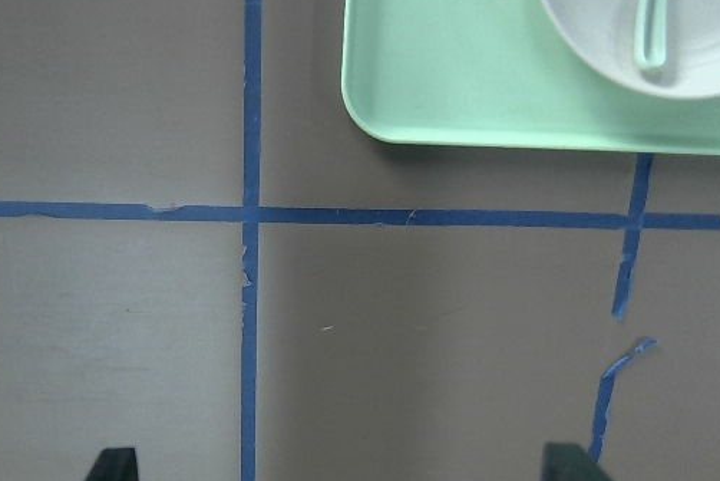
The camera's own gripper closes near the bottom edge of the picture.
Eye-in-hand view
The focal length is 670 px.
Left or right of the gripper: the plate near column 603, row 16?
right

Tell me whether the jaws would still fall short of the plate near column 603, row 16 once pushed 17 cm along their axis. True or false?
true

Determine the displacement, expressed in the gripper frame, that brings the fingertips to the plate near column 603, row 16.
16.2 cm to the right, 15.1 cm up, 26.4 cm forward

